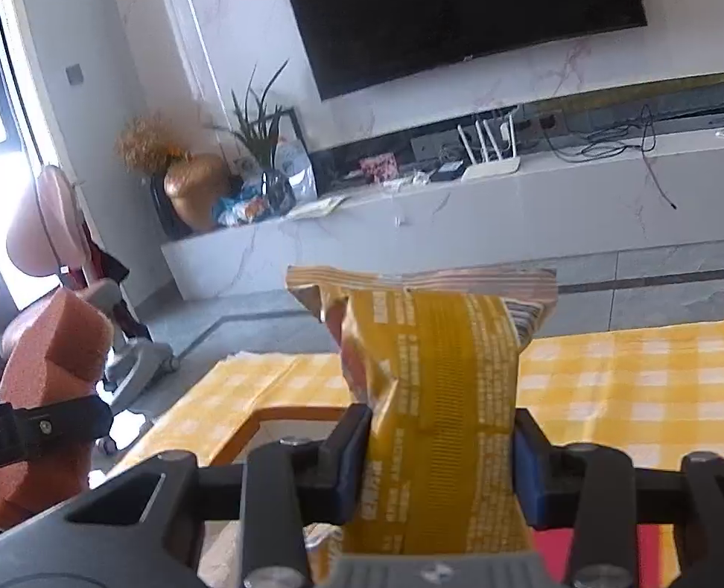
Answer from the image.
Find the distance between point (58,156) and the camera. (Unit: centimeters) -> ~222.3cm
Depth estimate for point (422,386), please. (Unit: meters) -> ~0.113m
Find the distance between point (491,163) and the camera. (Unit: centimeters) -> ~177.0cm
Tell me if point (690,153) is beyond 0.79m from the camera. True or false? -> true
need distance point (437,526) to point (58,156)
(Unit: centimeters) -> ~262.7cm
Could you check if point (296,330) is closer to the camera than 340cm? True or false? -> true
